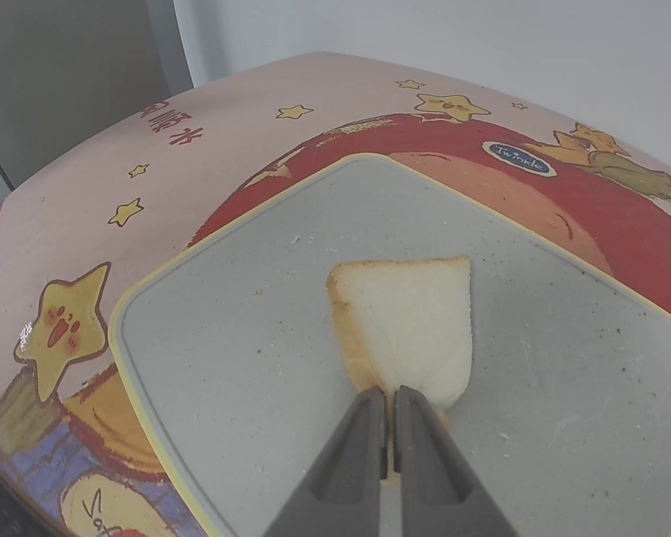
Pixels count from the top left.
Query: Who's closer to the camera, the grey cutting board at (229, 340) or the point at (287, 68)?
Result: grey cutting board at (229, 340)
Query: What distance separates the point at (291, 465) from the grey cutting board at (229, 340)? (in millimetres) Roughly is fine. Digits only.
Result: 57
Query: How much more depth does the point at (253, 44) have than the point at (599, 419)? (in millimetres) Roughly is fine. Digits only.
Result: 539
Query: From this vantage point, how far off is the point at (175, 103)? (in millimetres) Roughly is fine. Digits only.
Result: 347
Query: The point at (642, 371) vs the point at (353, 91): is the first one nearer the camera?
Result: yes
